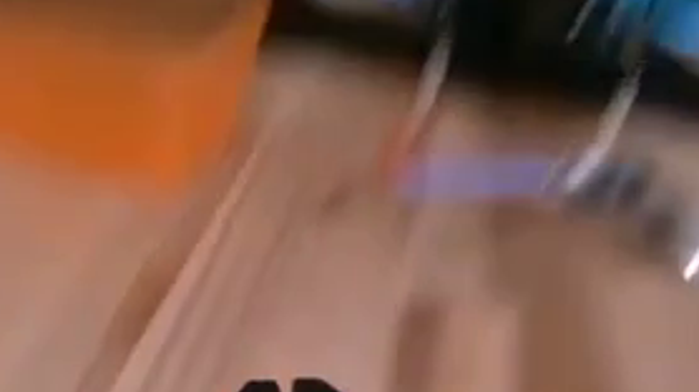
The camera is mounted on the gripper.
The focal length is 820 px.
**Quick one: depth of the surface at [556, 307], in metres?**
0.354 m.

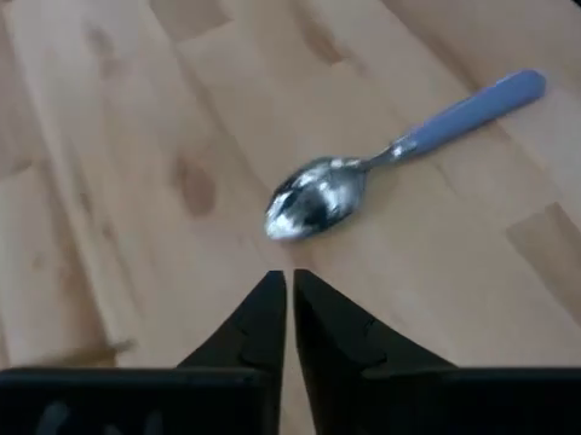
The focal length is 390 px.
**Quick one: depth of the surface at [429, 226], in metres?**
0.187 m.

